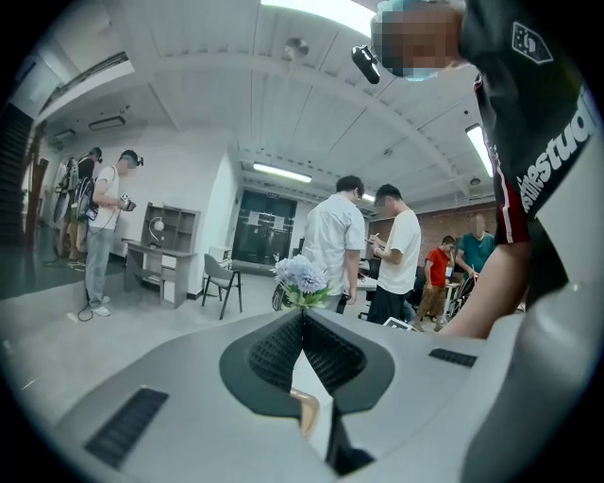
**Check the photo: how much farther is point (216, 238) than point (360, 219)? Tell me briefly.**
How much farther point (216, 238) is than point (360, 219) from the camera: 1.69 metres.

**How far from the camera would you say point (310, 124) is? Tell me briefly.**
Point (310, 124) lies at roughly 2.02 metres from the camera.

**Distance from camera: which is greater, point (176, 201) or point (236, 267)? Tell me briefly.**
Between point (176, 201) and point (236, 267), the more distant from the lens is point (236, 267).

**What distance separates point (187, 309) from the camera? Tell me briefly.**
In camera coordinates, point (187, 309) has a depth of 1.58 metres.

